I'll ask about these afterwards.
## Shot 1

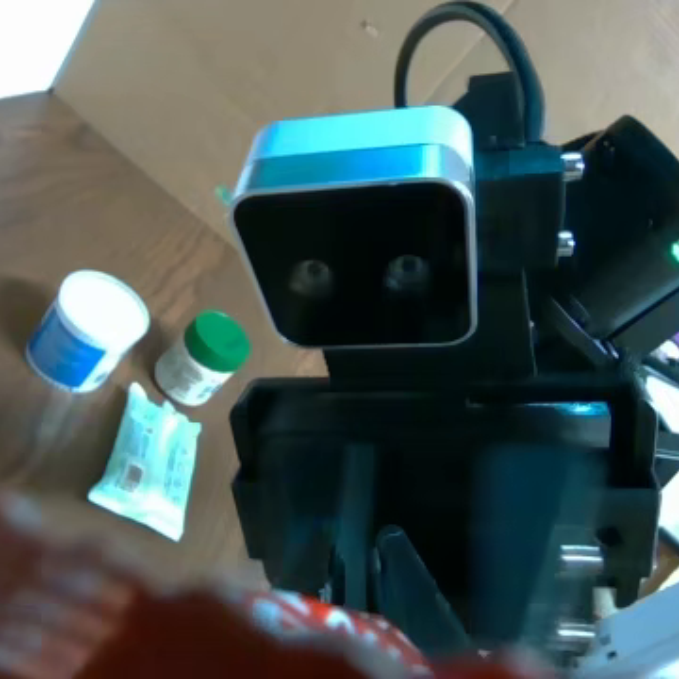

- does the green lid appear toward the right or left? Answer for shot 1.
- Left
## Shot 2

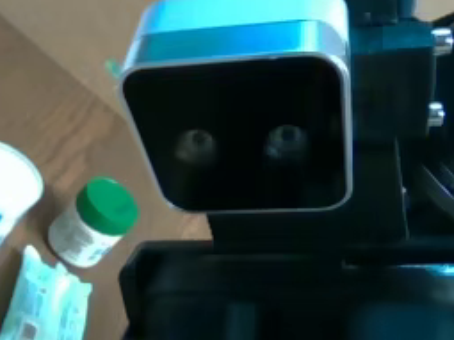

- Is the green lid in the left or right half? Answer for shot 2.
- Left
